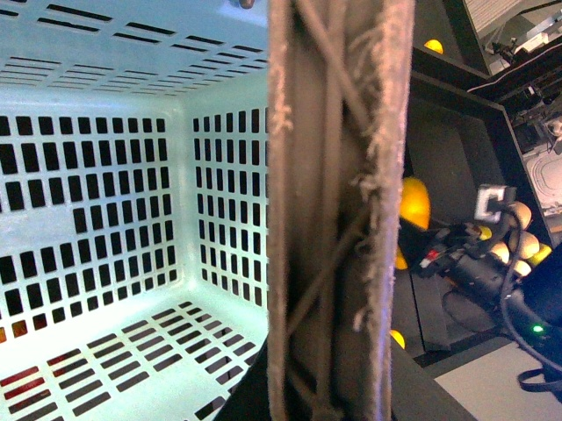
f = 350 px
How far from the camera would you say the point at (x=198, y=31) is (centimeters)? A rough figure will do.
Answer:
15 centimeters.
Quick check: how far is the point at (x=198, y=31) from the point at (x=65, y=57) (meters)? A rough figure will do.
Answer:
0.08 meters.
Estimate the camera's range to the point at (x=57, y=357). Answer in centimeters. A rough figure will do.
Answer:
28 centimeters.
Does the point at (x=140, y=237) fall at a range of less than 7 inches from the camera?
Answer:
No.
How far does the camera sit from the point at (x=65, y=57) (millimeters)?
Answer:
177 millimeters.
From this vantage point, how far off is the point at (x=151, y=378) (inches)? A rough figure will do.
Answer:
10 inches.
